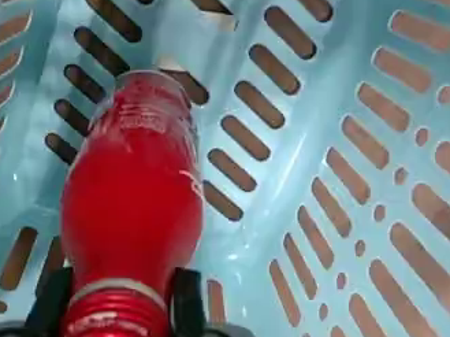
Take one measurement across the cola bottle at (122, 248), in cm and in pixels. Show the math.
Real size ≈ 4.1 cm
Endpoints: (62, 246), (193, 252)
Size in pixels = √((193 - 62)² + (252 - 246)²) = 131 px
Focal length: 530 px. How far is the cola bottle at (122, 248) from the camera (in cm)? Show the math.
Distance from the camera = focal length · real size / size in pixels = 530 · 4.1 / 131 = 16.6 cm
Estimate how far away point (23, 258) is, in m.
0.294
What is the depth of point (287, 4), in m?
0.288
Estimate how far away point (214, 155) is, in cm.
32.1
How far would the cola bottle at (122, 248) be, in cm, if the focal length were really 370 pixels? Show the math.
Distance from the camera = focal length · real size / size in pixels = 370 · 4.1 / 131 = 11.6 cm
